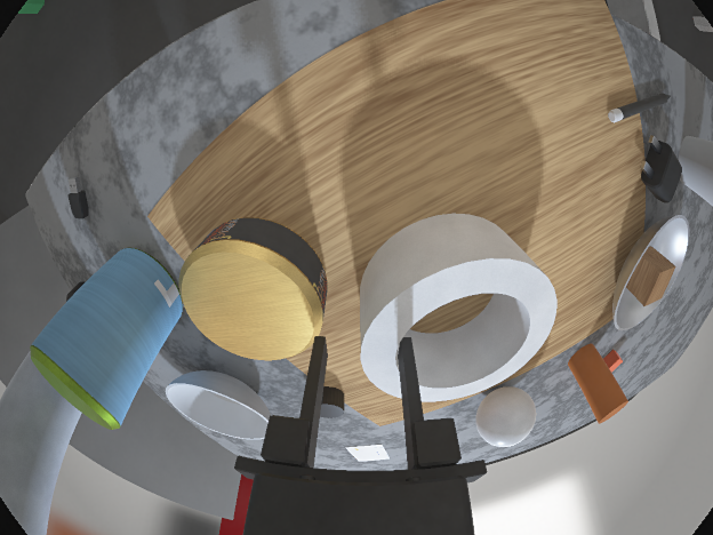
1. Which of the cap at (331, 402) or the spot at pixel (467, 241) is the shorter distance from the camera?
the spot at pixel (467, 241)
2. Can you tell if the can at (255, 289) is more than 300 millimetres away from the camera?
no
3. The ball at (505, 416) and the spot at pixel (483, 455): which of them is farther from the lens?
the spot at pixel (483, 455)
4. How far back from the lens is the block at (650, 277) (mm)?
121 millimetres
